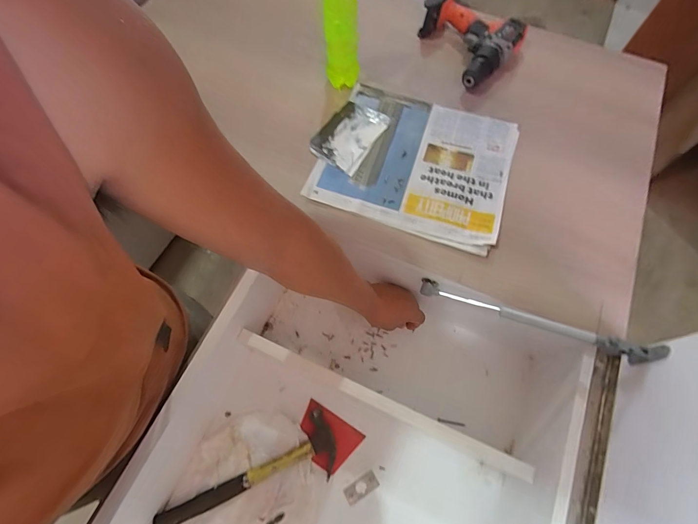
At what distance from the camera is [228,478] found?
573 millimetres

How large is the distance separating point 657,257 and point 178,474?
1.702 m

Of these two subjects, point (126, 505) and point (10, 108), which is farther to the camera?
point (126, 505)

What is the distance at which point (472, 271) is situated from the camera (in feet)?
1.782

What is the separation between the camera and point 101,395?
27.9 centimetres

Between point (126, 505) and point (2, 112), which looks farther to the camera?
point (126, 505)

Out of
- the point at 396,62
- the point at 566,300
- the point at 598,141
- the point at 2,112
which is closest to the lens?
the point at 2,112

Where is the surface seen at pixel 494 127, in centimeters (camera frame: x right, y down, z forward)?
(25.9, -24.0, 64.7)

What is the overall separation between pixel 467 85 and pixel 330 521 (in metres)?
0.778

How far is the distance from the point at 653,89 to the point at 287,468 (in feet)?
2.992

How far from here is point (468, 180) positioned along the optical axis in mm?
602

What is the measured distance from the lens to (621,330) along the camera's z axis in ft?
1.695

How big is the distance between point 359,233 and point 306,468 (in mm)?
390

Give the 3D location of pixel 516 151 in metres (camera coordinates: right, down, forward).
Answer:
(0.301, -0.198, 0.649)

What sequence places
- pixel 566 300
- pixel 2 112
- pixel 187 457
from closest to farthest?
pixel 2 112
pixel 566 300
pixel 187 457

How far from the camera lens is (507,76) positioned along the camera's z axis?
2.261 feet

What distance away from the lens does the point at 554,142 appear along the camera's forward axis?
2.151 ft

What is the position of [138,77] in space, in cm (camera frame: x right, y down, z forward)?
(-10.9, -9.6, 18.8)

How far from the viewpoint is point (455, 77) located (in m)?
0.699

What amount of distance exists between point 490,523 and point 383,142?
0.648 m

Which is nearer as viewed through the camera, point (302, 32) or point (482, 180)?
point (482, 180)

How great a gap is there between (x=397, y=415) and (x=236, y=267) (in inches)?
37.67

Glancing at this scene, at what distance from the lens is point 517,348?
67.5cm
